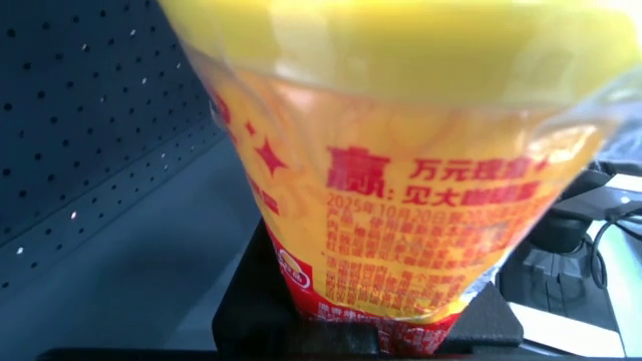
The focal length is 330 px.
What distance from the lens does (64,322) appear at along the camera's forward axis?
0.844 feet

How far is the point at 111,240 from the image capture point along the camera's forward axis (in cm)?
32.1

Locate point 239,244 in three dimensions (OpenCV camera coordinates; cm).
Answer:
(-8.7, 6.4, 35.2)

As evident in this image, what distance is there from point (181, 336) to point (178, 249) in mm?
92

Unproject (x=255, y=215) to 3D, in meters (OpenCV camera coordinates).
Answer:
(-0.076, 0.036, 0.387)

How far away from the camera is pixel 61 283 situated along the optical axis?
279mm

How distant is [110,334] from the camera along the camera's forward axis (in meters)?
0.258

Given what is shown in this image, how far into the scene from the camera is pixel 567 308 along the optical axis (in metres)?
0.410

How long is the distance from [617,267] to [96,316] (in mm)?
626

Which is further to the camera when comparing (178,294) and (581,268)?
(581,268)

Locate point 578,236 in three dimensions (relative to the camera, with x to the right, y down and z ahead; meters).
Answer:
(0.363, 0.073, 0.455)

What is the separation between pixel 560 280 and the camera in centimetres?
44.3

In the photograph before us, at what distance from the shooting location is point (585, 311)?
406 mm

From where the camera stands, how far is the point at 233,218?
0.378 metres

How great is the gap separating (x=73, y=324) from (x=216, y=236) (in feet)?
0.458

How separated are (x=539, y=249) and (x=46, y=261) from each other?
601mm

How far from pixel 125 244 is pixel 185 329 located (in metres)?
0.112

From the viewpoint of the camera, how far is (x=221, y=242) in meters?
0.351

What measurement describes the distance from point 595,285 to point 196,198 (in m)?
0.536
